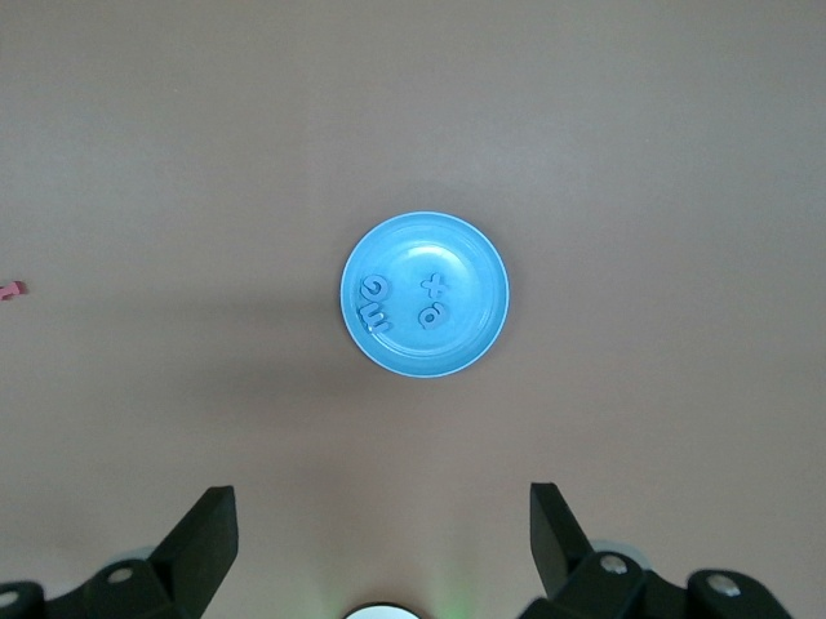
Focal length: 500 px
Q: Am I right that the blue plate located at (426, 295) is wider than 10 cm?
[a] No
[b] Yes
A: [b] Yes
